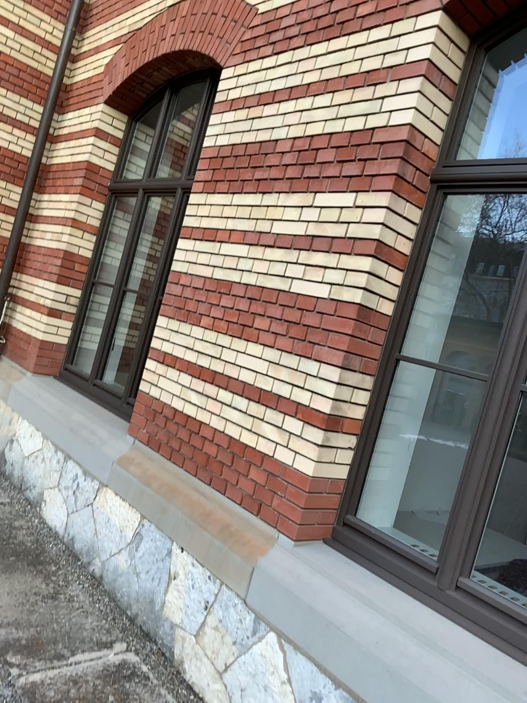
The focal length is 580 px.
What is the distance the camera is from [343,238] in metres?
2.68

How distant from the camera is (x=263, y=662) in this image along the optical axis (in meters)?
2.38

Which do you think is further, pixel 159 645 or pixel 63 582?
pixel 63 582

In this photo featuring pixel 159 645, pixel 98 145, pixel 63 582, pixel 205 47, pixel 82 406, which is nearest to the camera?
pixel 159 645

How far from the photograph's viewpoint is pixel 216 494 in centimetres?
291

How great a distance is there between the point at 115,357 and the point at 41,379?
76cm

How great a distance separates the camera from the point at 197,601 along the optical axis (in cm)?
274

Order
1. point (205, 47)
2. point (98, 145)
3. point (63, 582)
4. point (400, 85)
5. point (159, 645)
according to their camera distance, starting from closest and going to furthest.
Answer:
point (400, 85), point (159, 645), point (63, 582), point (205, 47), point (98, 145)

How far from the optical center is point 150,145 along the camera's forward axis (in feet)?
15.1

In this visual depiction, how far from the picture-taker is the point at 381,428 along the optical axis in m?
2.75

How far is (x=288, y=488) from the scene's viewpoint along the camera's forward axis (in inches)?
102

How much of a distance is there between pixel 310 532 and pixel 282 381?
69 centimetres

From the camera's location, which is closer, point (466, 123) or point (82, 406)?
point (466, 123)

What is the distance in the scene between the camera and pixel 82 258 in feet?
16.3

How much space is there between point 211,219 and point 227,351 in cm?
84

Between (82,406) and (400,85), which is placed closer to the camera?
(400,85)

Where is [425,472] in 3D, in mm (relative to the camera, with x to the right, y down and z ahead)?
(1268, 1000, 4543)

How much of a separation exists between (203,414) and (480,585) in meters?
1.56

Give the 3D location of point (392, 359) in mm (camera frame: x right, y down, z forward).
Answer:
(580, 71, 2604)

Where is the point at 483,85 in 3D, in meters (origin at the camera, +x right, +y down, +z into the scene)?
(1.09, -1.28, 2.89)

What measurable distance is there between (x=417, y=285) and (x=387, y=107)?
81cm

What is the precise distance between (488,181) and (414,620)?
1.79 meters

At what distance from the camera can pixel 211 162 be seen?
347cm
